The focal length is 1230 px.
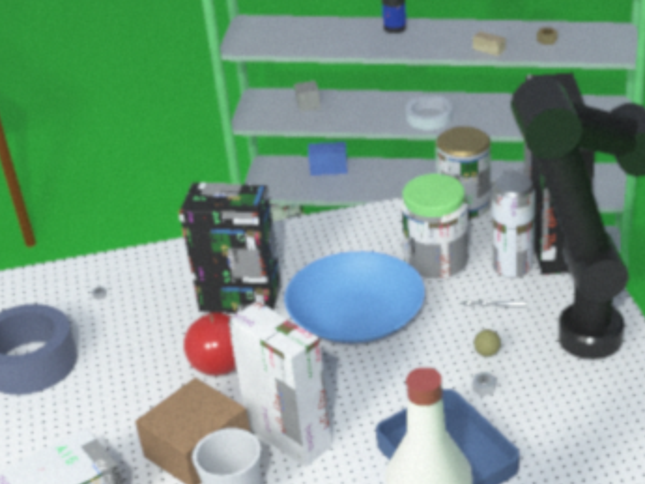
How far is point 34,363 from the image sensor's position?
1.46m

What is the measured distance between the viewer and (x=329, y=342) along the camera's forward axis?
1.51 meters

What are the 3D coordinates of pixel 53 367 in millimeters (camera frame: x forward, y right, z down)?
(1481, -308, 146)

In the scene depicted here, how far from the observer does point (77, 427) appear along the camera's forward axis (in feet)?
4.71

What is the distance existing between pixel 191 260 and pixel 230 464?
305mm

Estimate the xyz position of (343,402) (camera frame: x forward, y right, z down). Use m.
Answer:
(1.426, 0.023, 0.185)

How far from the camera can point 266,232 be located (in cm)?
151.6

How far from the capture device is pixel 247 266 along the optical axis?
1520 millimetres

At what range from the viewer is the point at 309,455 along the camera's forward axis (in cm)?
134.5

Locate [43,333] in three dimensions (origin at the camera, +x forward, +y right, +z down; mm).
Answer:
(1549, -333, 112)

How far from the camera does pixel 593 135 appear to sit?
1305mm

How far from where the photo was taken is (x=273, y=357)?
127.9 cm

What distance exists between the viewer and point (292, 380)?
1.27 m
